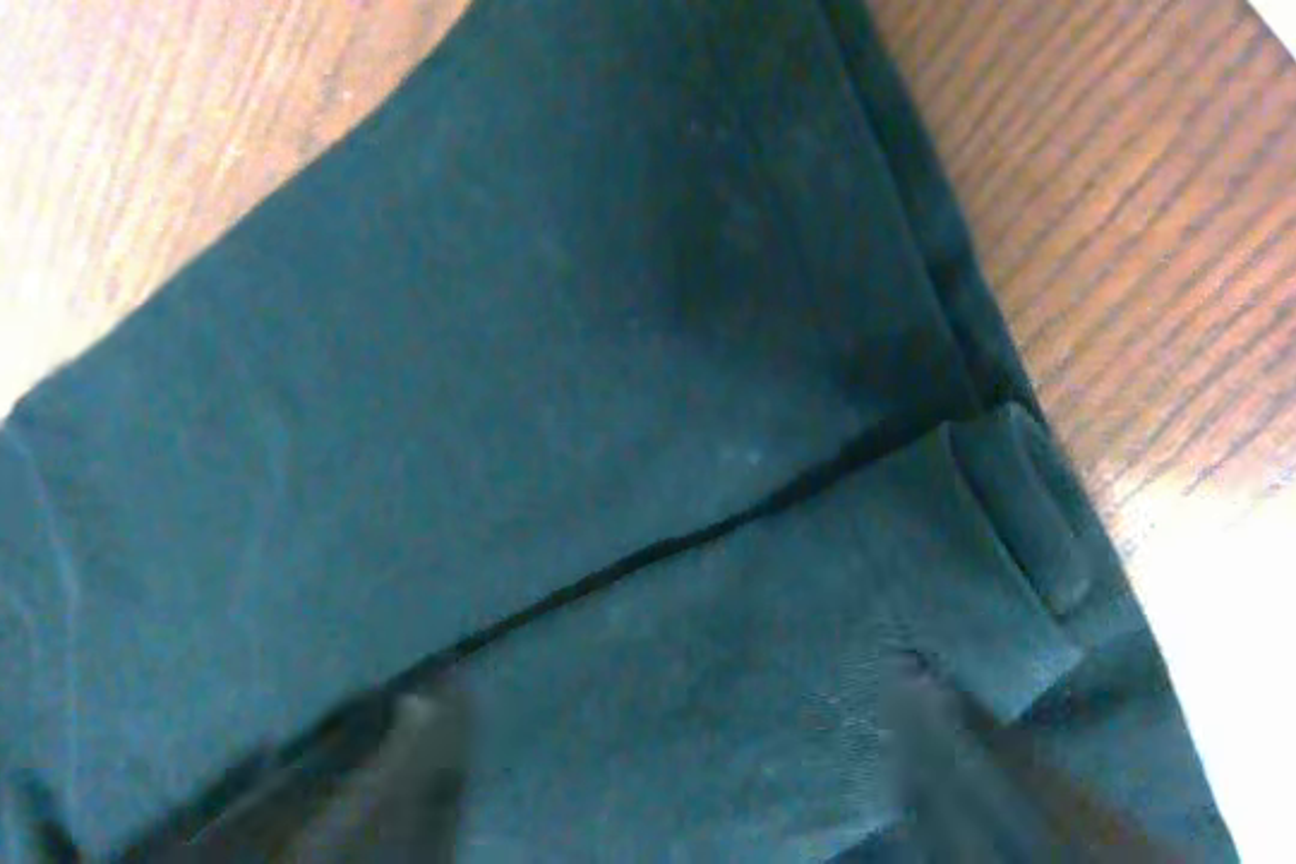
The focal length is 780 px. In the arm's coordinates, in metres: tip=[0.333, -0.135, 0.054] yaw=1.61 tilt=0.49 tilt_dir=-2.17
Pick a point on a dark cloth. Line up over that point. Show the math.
Dark cloth: pixel (522, 409)
Going straight down, the gripper lands at: (809, 561)
Error right in the image ≈ -0.068 m
Error up in the image ≈ 0.026 m
Image right, in the arm's axes = (cos(yaw), sin(yaw)) = (cos(1.61), sin(1.61)) = (-0.039, 0.999)
Image up, in the arm's axes = (-sin(yaw), cos(yaw)) = (-0.999, -0.039)
Move = error right × image right + error up × image up = -0.068 × (-0.039, 0.999) + 0.026 × (-0.999, -0.039) = (-0.023, -0.069) m
Goal = tip + move = (0.333, -0.135) + (-0.023, -0.069) = (0.310, -0.204) m
Length of the move = √((-0.023)² + (-0.069)²) = 0.073 m
Lined up before the move (within 0.02 m)? 0.073 ≥ 0.02, so no
